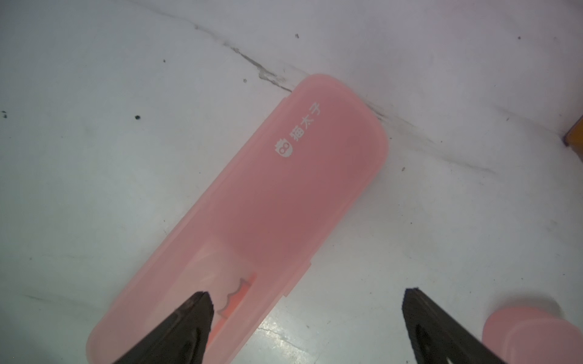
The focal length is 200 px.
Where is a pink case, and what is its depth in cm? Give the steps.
Position in the image: (252, 205)
Edges: (194, 205), (293, 288)
Size in the image = √((293 − 194)² + (288 − 205)²) = 129 px
True size ≈ 8.5 cm
Distance = focal length × true size ÷ size in the image = 200 × 8.5 ÷ 129 = 13.2 cm
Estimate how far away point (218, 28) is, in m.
0.135
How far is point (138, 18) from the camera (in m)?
0.128
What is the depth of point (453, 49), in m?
0.159
